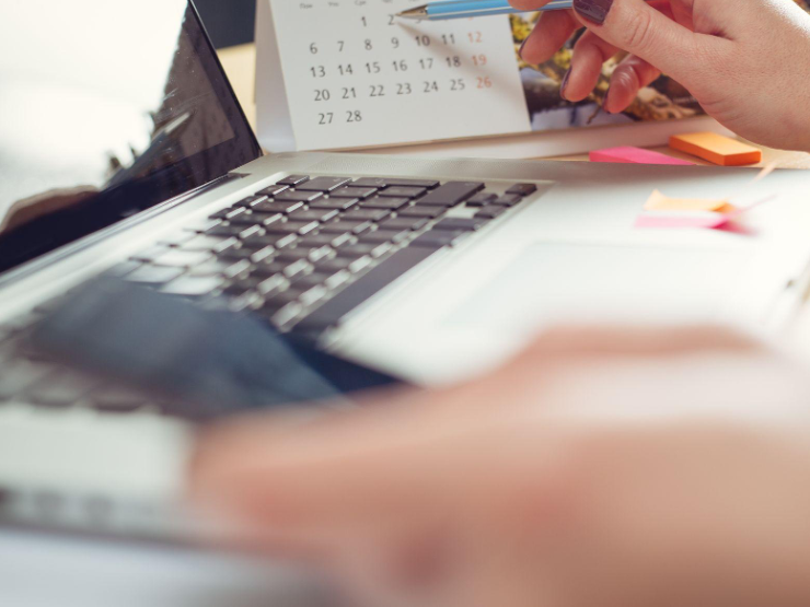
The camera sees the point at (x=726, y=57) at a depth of 60 centimetres.
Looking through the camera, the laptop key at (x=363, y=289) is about 45 centimetres away.
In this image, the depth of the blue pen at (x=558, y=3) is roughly 66 centimetres.
